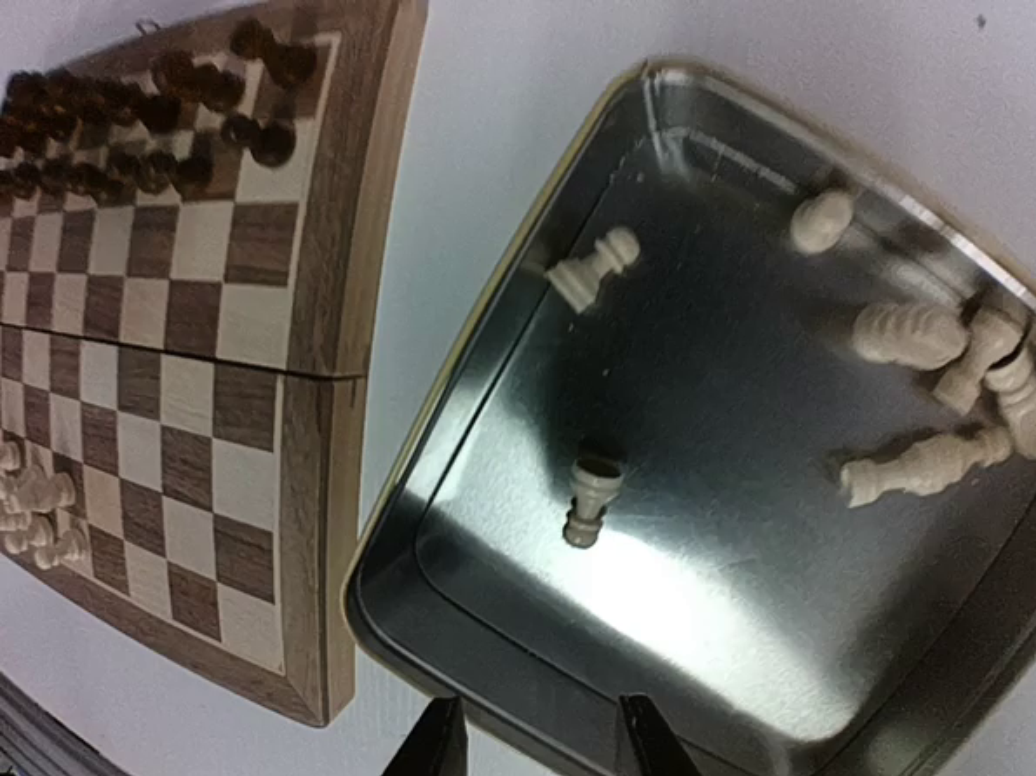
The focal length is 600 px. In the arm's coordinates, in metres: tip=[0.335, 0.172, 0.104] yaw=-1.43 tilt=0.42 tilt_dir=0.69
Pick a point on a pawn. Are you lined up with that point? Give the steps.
Pawn: pixel (592, 270)
Going straight down, the gripper lands at: (612, 540)
Gap right in the image ≈ -0.003 m
Gap up in the image ≈ 0.086 m
Image right, in the arm's axes = (cos(yaw), sin(yaw)) = (cos(-1.43), sin(-1.43)) = (0.140, -0.990)
Image up, in the arm's axes = (-sin(yaw), cos(yaw)) = (0.990, 0.140)
Move = gap right × image right + gap up × image up = -0.003 × (0.140, -0.990) + 0.086 × (0.990, 0.140) = (0.085, 0.015) m
Goal = tip + move = (0.335, 0.172) + (0.085, 0.015) = (0.420, 0.187) m
Length of the move = √(0.085² + 0.015²) = 0.086 m
Lined up (within 0.02 m)? 0.086 ≥ 0.02, so no
